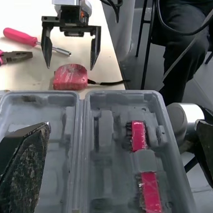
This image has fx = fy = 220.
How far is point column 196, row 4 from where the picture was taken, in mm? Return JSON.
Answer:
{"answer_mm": 1026}
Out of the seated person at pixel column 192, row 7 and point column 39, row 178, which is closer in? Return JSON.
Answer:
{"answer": "point column 39, row 178"}
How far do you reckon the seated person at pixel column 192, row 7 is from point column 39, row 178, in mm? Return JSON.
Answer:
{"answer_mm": 1117}
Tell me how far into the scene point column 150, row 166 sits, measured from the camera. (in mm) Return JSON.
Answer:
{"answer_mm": 254}
